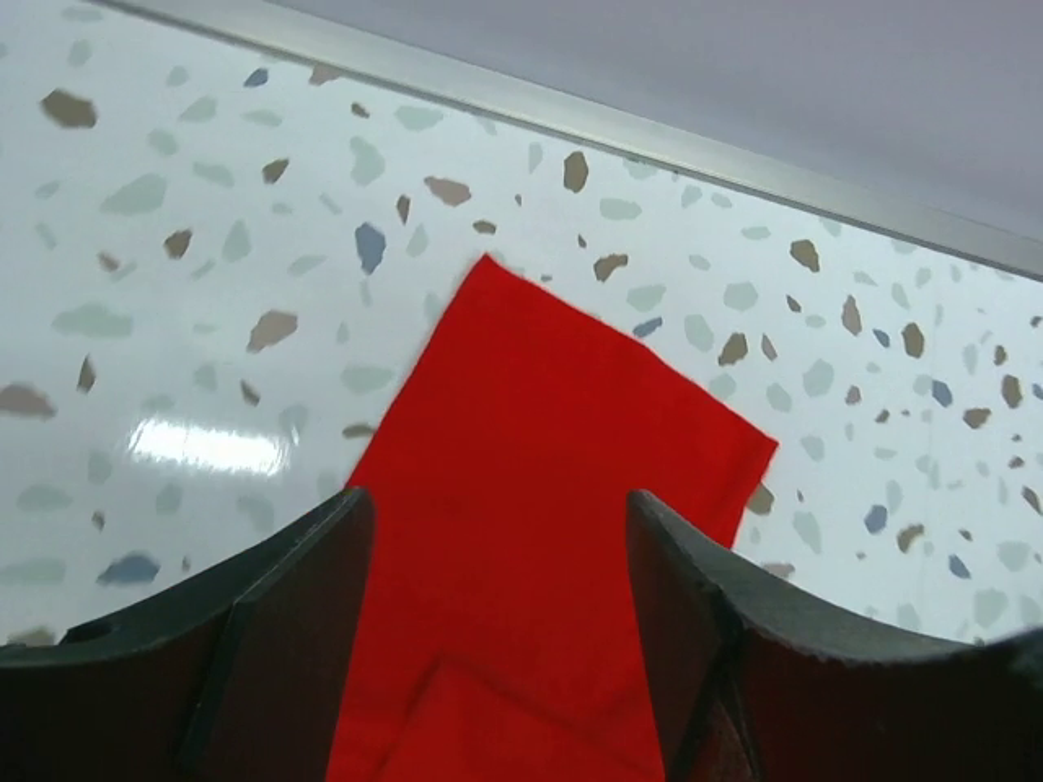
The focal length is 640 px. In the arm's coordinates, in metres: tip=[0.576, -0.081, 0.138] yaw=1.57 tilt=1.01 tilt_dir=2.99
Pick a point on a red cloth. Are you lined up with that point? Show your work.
Red cloth: pixel (533, 414)
Where the gripper would land, going straight down: (439, 497)
Error right in the picture ≈ 0.040 m
Error up in the picture ≈ 0.036 m
Picture right, in the arm's axes = (cos(yaw), sin(yaw)) = (cos(1.57), sin(1.57)) = (0.001, 1.000)
Picture up, in the arm's axes = (-sin(yaw), cos(yaw)) = (-1.000, 0.001)
Move = error right * picture right + error up * picture up = 0.040 * (0.001, 1.000) + 0.036 * (-1.000, 0.001) = (-0.036, 0.040) m
Target = tip + move = (0.576, -0.081) + (-0.036, 0.040) = (0.540, -0.041) m
Length of the move = sqrt((-0.036)^2 + 0.040^2) = 0.054 m
Lined up (within 0.02 m)? 0.054 >= 0.02, so no
